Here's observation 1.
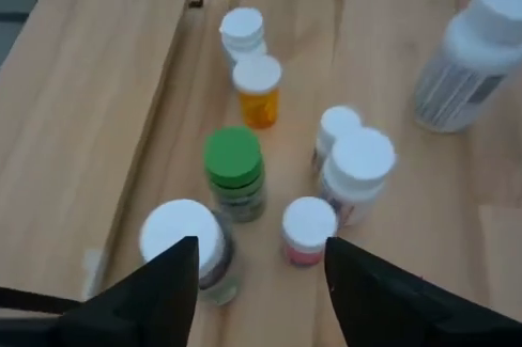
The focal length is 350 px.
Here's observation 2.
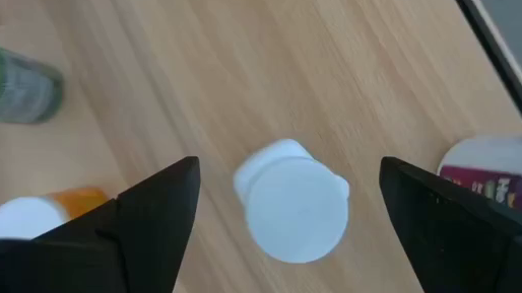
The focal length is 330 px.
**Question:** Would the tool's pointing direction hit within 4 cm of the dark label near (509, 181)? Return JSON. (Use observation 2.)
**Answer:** {"answer": false}

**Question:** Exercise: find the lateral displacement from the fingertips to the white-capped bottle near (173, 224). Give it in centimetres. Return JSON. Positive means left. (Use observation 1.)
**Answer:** {"left_cm": 5.0}

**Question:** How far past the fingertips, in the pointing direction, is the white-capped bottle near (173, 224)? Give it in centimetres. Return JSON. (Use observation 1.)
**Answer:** {"answer_cm": 10.0}

